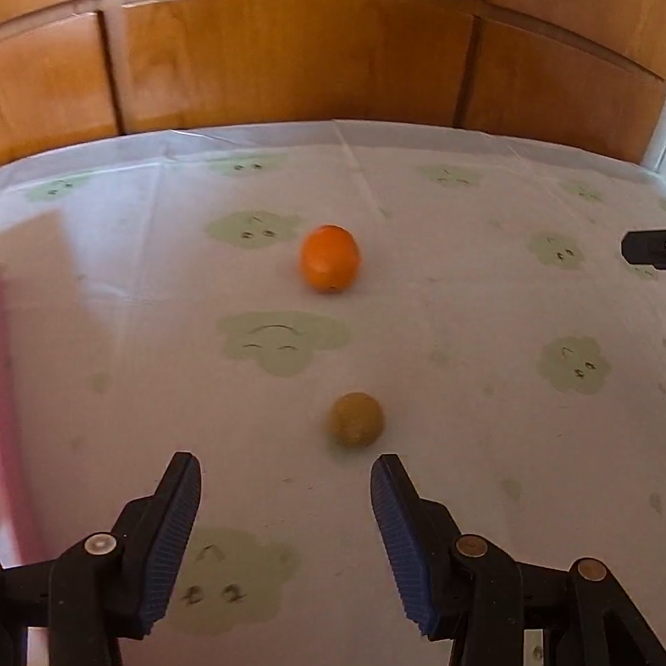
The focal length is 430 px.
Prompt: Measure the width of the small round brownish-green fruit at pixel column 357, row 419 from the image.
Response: 2.5 cm

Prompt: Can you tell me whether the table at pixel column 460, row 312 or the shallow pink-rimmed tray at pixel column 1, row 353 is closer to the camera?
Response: the shallow pink-rimmed tray

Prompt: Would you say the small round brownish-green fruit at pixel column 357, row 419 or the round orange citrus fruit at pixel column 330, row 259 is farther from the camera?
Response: the round orange citrus fruit

